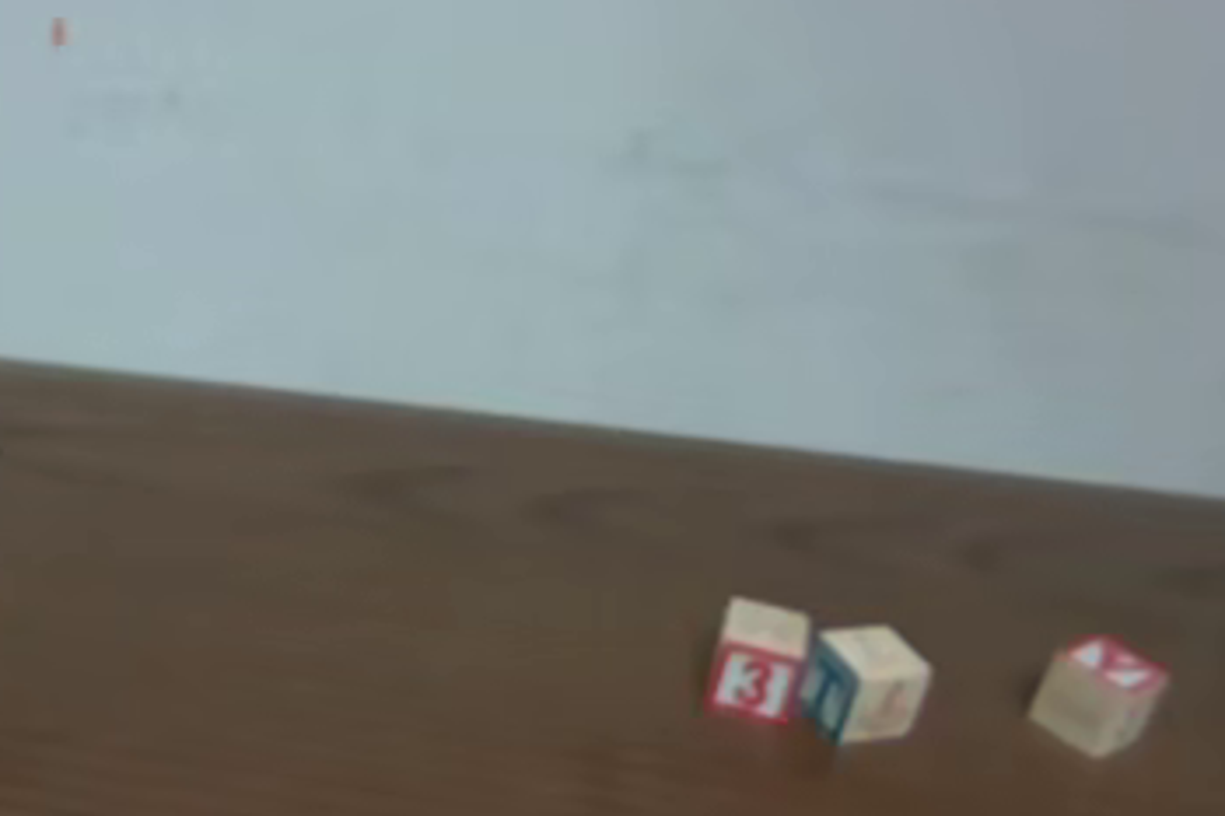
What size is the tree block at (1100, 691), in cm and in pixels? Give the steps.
Real span ≈ 3.9 cm
Edges: (1071, 745), (1123, 650)
Span in pixels = √((1123 − 1071)² + (745 − 650)²) = 108 px
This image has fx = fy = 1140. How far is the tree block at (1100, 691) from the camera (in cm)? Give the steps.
Depth = focal length × real span / span in pixels = 1140 × 3.9 / 108 = 41.2 cm
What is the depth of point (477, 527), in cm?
50.9
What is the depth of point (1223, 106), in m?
0.532
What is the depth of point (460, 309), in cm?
58.6
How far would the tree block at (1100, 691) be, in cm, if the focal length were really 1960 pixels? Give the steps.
Depth = focal length × real span / span in pixels = 1960 × 3.9 / 108 = 70.8 cm
